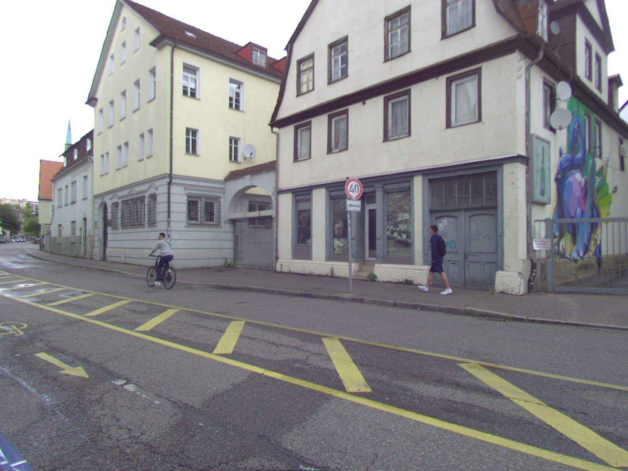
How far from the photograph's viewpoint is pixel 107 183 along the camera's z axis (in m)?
24.6

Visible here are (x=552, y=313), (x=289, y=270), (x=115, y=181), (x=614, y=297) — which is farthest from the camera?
(x=115, y=181)

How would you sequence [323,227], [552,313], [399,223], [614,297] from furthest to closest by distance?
[323,227], [399,223], [614,297], [552,313]

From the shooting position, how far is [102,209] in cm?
2628

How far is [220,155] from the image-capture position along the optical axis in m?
20.6

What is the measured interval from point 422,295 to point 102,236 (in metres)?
23.6

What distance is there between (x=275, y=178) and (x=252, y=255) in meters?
5.89

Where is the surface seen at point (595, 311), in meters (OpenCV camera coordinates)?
(5.89, 1.55, 8.50)

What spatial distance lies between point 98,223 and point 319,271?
18608mm

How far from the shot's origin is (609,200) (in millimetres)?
17149

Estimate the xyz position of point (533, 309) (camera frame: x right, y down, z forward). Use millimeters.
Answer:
(4804, 1576, 8831)

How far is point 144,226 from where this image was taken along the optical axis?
20.6m

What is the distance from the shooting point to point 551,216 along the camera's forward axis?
487 inches

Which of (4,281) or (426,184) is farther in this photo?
(4,281)

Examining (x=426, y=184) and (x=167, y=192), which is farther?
(x=167, y=192)

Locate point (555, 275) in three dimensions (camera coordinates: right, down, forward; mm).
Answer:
(6491, 1049, 10865)

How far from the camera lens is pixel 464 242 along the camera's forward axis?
1196 centimetres

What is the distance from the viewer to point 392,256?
44.9 feet

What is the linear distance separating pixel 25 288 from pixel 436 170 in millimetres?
13495

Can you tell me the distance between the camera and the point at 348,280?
14.3m

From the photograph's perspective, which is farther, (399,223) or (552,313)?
(399,223)

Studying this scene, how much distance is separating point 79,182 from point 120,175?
396 inches

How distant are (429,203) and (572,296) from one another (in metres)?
4.49
